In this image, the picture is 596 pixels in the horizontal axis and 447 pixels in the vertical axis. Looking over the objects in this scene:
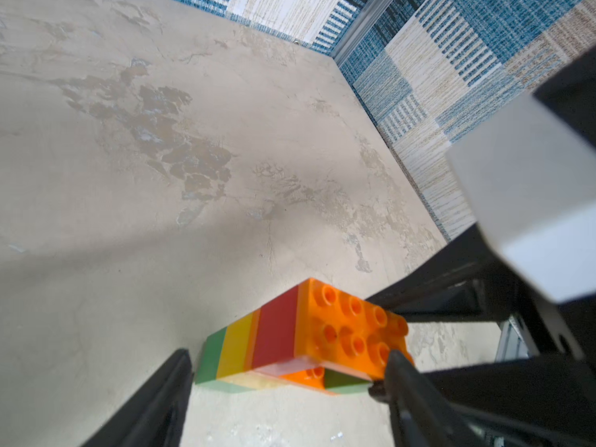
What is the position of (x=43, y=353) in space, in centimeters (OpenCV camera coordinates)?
(-15.1, 7.2, 15.6)

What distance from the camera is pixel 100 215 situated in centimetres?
20.5

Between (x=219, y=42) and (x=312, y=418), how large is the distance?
476 mm

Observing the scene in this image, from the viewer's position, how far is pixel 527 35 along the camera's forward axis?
47.5 centimetres

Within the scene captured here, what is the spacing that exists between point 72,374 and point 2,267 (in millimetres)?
76

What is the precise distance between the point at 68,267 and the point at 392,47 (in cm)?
72.0

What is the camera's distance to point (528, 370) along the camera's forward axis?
95 millimetres

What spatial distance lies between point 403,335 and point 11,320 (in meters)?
0.22

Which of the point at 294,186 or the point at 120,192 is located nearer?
the point at 120,192

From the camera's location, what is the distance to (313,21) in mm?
579

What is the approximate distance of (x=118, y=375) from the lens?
17.2cm

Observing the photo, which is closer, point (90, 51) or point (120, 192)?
point (120, 192)

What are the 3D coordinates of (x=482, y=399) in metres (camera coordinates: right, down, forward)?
(0.066, 0.059, 0.101)

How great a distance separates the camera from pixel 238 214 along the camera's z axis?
0.28 meters

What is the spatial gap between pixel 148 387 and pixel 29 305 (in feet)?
0.49

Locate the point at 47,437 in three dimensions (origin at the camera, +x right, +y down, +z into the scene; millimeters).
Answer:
(-136, 109, 144)

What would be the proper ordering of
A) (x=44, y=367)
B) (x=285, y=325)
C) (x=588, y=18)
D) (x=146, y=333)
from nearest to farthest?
(x=285, y=325), (x=44, y=367), (x=146, y=333), (x=588, y=18)

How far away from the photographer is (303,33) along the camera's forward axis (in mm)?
592

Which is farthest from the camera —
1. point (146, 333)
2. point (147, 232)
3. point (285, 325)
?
point (147, 232)

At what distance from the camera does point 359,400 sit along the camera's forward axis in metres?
0.28

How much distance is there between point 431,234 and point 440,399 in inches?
21.23

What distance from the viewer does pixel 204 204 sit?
0.26m
